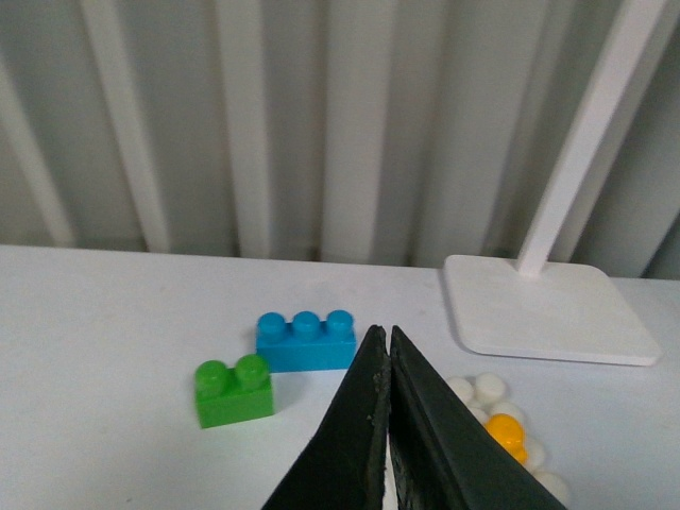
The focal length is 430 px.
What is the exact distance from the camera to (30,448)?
35.0 cm

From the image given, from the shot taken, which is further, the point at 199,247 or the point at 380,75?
the point at 199,247

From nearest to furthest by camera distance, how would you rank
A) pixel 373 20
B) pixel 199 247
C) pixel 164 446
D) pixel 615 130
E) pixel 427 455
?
pixel 427 455, pixel 164 446, pixel 373 20, pixel 615 130, pixel 199 247

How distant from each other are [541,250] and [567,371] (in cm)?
15.2

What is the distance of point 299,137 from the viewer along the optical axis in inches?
22.24

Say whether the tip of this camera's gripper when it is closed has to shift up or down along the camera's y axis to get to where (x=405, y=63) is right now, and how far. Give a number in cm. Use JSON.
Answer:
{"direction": "up", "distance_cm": 25.0}

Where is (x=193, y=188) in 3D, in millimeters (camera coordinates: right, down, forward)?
(-206, -103, 602)

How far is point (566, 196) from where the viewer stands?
18.86 inches

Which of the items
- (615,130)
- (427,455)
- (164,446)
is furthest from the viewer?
(615,130)

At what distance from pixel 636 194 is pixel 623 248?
3.15 inches

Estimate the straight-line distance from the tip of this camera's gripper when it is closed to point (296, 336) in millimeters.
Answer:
308

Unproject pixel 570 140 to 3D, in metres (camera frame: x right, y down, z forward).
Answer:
(0.246, -0.128, 0.448)

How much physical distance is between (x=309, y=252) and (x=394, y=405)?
1.950 ft

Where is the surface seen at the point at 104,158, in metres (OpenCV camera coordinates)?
(-0.325, -0.142, 0.585)

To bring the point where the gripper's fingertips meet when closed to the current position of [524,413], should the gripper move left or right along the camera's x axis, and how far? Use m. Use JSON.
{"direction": "right", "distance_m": 0.166}

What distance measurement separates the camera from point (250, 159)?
21.76 inches

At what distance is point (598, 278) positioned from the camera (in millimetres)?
564

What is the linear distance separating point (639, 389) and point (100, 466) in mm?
516

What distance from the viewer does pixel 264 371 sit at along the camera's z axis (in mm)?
355

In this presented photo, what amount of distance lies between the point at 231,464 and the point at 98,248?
1.599 ft

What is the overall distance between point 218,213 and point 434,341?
0.36 metres

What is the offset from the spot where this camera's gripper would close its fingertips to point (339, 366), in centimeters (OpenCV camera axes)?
(-0.9, 8.7, 32.6)

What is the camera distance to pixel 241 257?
65.2 centimetres

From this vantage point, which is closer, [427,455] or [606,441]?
[427,455]

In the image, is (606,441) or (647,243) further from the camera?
(647,243)

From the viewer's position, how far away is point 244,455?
1.147ft

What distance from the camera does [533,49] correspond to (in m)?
0.47
